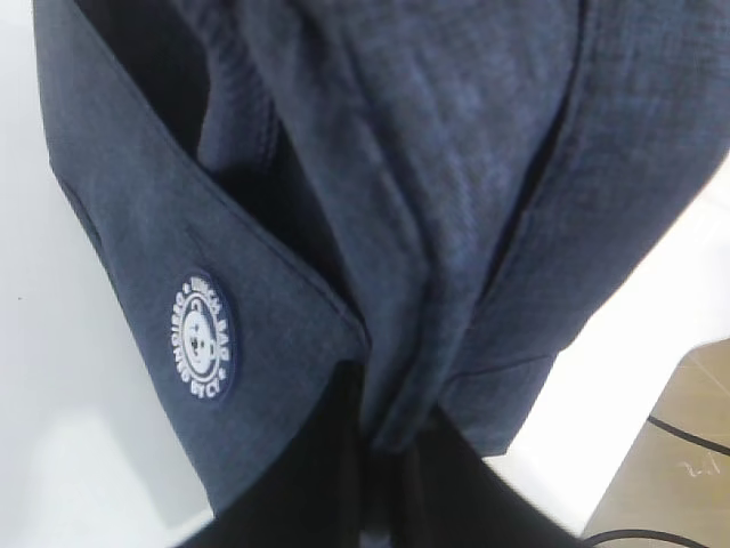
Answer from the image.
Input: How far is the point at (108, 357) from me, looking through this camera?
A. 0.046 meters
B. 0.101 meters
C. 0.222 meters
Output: C
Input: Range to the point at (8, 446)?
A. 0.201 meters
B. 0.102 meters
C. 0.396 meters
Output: A
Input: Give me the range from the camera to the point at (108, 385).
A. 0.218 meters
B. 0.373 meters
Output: A
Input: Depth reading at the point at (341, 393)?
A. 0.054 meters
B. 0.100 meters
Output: B
